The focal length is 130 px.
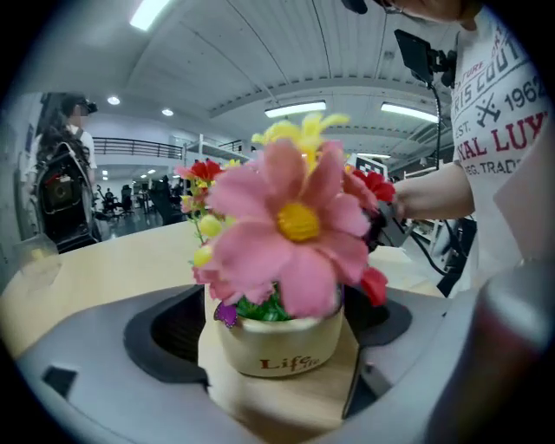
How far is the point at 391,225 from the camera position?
173 mm
